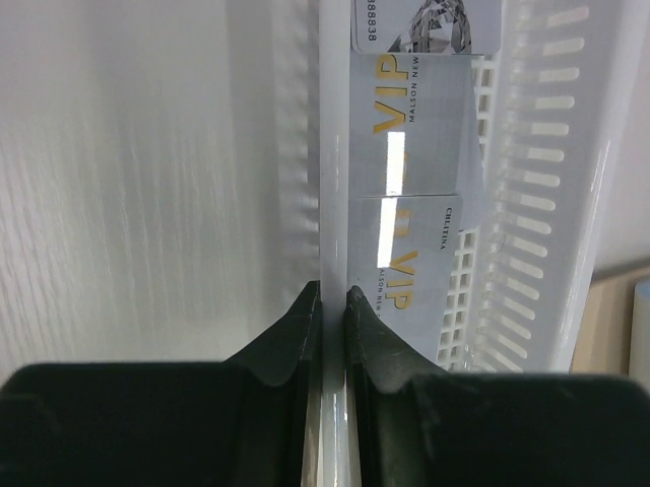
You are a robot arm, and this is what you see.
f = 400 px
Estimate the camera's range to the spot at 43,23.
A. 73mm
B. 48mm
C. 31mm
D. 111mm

D

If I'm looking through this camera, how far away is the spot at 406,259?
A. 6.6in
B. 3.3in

A

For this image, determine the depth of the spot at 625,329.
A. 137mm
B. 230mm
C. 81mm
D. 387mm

B

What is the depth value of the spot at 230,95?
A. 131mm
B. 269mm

A

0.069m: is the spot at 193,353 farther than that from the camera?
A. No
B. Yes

B

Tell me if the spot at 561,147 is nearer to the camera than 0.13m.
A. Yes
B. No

B

